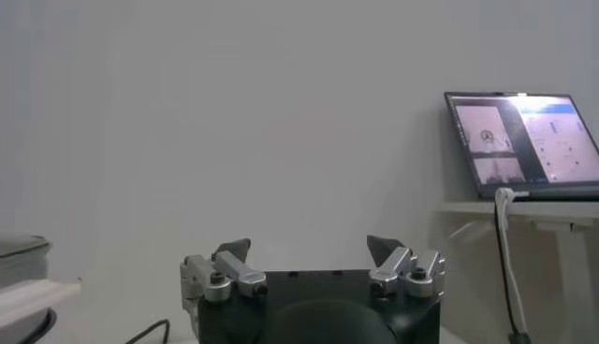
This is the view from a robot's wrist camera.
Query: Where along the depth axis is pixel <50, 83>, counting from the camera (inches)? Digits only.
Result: 21.8
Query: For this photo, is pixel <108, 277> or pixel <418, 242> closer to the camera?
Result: pixel <108, 277>
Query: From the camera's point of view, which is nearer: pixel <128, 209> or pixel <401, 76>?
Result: pixel <128, 209>
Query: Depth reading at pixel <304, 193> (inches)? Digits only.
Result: 23.8
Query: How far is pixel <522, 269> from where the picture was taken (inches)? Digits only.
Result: 22.3
